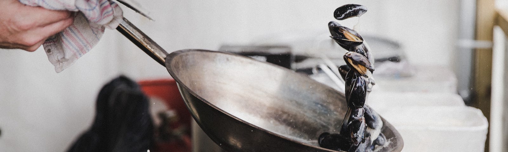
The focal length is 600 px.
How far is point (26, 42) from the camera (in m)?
0.997
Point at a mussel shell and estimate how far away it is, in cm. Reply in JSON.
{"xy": [344, 35], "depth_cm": 90.7}
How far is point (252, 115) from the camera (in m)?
1.133
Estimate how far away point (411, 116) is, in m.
1.271
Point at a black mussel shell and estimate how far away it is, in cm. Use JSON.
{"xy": [346, 42], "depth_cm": 91.0}
